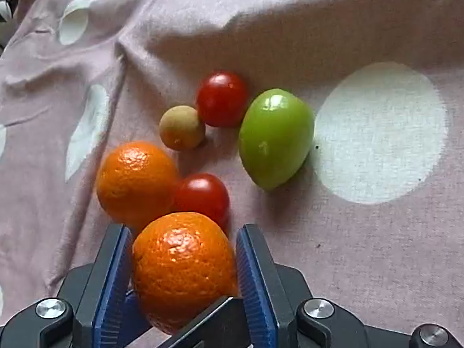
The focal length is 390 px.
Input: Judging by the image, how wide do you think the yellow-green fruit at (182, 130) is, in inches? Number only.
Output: 1.0
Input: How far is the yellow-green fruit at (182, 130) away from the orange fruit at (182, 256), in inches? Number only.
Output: 4.1
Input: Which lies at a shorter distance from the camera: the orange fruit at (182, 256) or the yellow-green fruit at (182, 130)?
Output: orange fruit
